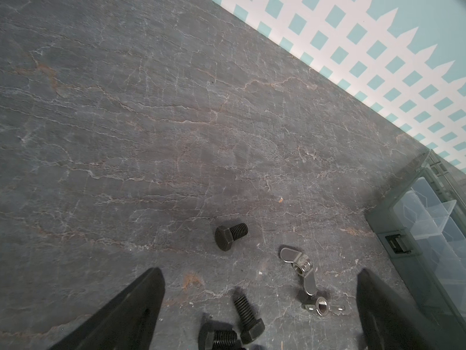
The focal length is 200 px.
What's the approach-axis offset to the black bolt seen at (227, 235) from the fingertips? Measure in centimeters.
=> About 8.9 cm
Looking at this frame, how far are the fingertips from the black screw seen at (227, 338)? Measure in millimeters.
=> About 119 mm
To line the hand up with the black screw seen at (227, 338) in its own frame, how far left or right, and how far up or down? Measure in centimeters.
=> Left 2.5 cm / down 11.3 cm
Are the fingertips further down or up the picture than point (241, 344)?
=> Up
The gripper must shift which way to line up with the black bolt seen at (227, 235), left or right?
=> Left
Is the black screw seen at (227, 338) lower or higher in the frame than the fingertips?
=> Lower
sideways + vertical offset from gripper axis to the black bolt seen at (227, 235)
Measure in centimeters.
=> Left 2.8 cm / down 5.8 cm
